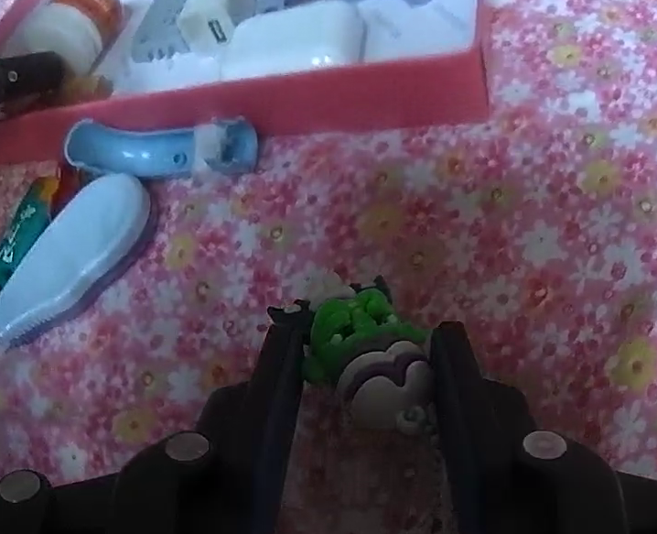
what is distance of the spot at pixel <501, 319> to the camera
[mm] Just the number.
145
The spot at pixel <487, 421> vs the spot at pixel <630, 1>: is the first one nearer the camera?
yes
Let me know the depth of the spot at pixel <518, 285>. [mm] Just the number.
148
